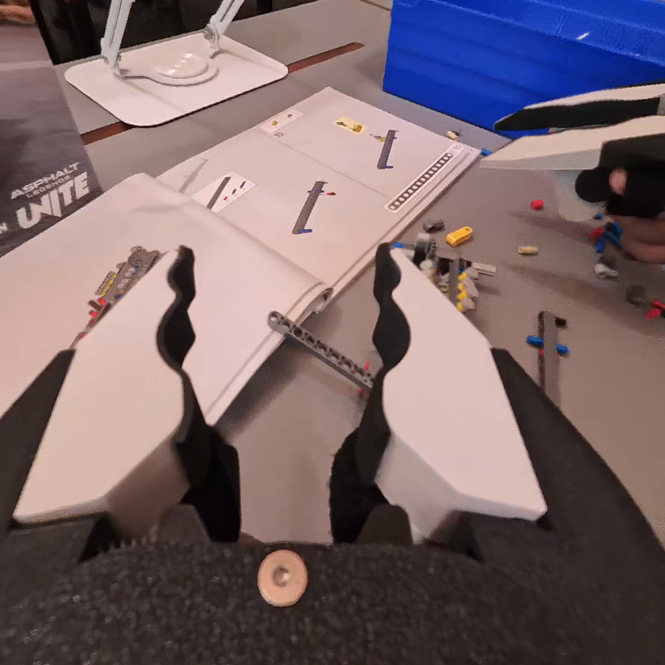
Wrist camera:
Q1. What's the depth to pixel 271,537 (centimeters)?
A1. 19.6 centimetres

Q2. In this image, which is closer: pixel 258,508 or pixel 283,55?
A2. pixel 258,508

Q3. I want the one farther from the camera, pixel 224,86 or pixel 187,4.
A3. pixel 187,4

